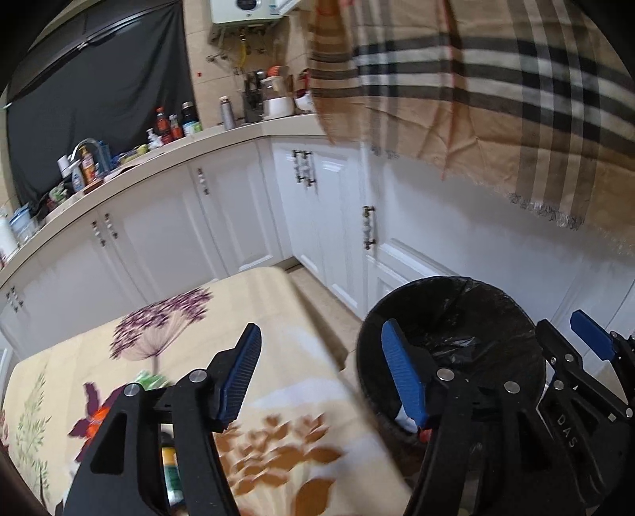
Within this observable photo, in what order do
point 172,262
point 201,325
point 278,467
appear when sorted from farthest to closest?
1. point 172,262
2. point 201,325
3. point 278,467

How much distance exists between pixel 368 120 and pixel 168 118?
1.363 metres

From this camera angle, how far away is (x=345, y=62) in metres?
0.345

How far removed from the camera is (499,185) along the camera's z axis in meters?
0.229

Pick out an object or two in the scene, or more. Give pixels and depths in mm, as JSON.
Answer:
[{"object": "beige floral cloth", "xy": [198, 317], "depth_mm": 256}, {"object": "cluttered counter", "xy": [131, 158], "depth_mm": 994}]

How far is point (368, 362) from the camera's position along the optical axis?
0.955ft

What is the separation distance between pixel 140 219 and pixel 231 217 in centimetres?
40.9

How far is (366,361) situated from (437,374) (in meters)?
0.231

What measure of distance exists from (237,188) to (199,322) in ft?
2.741

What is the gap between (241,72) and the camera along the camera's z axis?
1057 mm

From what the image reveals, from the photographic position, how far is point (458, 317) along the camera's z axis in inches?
14.57

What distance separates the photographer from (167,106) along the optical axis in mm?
1003

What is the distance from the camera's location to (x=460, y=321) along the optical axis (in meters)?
0.369

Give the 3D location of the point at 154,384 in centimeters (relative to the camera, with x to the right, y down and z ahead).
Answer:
(-15.4, 10.9, 16.7)

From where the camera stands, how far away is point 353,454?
12.9 centimetres

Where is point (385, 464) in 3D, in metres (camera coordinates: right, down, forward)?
(0.044, 0.134, 0.120)

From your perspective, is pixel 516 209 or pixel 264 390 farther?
pixel 516 209

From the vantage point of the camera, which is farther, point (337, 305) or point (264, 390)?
point (337, 305)
